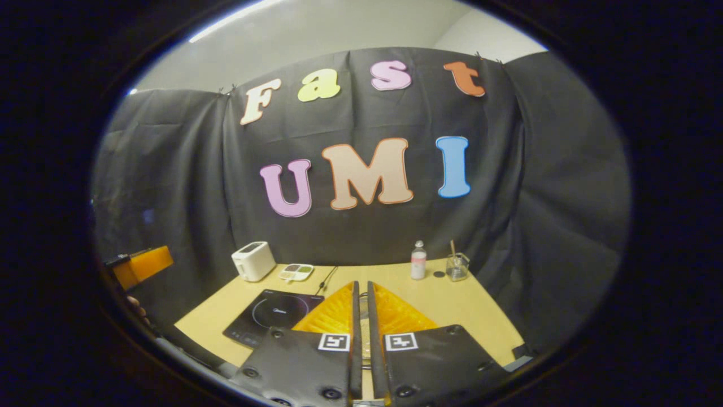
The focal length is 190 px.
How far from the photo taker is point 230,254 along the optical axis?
0.780 m

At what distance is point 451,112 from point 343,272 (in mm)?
1045

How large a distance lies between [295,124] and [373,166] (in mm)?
452

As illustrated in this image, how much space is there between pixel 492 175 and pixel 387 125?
0.588 m

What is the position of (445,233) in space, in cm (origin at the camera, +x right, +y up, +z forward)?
(41.5, -14.3, 83.3)

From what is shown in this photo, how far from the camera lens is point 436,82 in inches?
25.89

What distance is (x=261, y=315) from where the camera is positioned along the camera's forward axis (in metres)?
0.426

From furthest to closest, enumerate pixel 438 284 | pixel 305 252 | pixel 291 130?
pixel 305 252 → pixel 291 130 → pixel 438 284

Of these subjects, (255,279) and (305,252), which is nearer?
(255,279)

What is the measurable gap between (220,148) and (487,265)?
168.4cm

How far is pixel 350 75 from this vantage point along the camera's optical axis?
0.693m

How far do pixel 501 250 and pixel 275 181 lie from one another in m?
1.291

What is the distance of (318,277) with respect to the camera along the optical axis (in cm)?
79.2

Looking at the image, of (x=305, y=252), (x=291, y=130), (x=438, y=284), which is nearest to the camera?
(x=438, y=284)

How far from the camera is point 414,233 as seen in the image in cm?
84.8

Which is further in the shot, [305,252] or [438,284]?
[305,252]

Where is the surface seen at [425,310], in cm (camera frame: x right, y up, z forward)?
(21.7, -40.1, 51.0)

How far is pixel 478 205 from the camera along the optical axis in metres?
0.769

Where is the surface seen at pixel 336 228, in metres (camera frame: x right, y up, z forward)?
(-0.128, -0.115, 0.873)

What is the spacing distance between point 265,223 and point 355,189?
0.491 metres

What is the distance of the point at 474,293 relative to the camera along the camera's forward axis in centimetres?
53.1

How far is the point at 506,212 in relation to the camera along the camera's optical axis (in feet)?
2.455

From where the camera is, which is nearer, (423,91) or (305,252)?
(423,91)
